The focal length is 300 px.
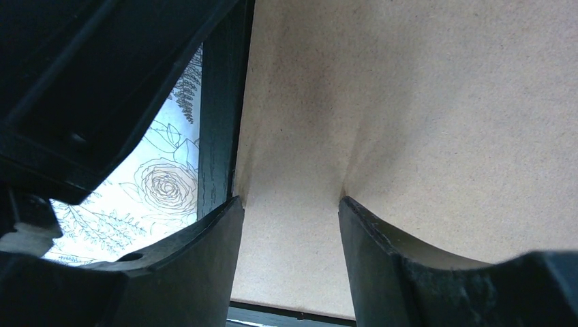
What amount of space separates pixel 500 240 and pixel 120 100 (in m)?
0.195

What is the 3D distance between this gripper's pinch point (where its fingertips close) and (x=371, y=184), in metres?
0.043

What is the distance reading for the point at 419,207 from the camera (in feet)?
0.516

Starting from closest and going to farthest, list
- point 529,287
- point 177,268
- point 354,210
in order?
point 529,287
point 177,268
point 354,210

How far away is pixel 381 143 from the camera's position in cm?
14.0

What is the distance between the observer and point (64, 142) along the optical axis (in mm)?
69

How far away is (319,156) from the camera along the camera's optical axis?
0.476ft

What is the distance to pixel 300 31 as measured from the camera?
4.54 inches

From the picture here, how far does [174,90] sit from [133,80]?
0.192ft

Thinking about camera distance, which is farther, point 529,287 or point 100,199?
point 100,199

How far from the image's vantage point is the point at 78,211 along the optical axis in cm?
17.6

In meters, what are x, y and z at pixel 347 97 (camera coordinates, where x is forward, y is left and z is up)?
(0.130, -0.025, 0.030)

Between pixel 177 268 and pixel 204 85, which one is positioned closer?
pixel 177 268

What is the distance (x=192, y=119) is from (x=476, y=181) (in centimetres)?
14.5

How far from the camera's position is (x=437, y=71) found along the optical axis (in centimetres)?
12.2

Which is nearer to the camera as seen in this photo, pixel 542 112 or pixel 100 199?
pixel 542 112

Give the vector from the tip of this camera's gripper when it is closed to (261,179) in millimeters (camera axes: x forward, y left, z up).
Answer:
(3, 15, 12)

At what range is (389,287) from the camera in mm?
74

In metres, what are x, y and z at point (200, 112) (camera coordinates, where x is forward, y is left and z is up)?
(0.140, 0.044, 0.026)

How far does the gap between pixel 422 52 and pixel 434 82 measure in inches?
0.58

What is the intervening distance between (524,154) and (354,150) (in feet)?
0.266

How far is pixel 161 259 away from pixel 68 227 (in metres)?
0.157

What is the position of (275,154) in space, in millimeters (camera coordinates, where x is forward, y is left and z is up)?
(146, 8, 6)

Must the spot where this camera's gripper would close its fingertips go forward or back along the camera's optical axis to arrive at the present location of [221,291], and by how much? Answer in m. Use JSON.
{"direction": "back", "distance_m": 0.041}

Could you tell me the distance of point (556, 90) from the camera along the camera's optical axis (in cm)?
12.4

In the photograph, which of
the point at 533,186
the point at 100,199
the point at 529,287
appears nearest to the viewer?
the point at 529,287

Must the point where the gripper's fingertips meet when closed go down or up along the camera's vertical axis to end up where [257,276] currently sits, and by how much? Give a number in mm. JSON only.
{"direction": "down", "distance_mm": 52}
